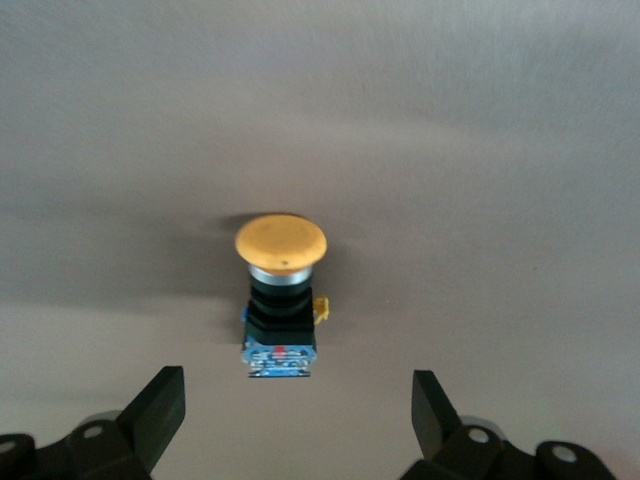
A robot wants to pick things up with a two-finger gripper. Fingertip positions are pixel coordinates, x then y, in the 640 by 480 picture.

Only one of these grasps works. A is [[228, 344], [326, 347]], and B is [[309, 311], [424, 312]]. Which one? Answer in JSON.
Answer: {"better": "A", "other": "finger_hits_object"}

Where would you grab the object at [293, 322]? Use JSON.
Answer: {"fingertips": [[223, 290], [348, 291]]}

